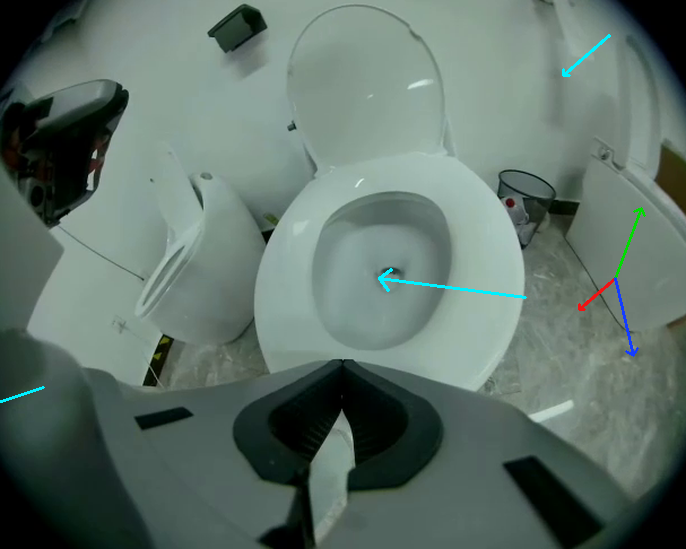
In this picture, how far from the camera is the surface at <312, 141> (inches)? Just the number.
14.3
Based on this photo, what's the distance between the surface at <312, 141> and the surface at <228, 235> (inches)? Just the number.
18.1
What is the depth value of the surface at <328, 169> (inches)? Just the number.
15.6
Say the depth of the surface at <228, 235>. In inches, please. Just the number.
22.7
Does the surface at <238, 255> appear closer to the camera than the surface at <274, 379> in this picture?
Nope
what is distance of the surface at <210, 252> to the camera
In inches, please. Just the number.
19.9
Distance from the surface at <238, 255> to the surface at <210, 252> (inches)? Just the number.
4.7
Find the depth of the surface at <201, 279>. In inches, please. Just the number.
19.1
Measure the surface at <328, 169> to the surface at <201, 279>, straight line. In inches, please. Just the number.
21.1
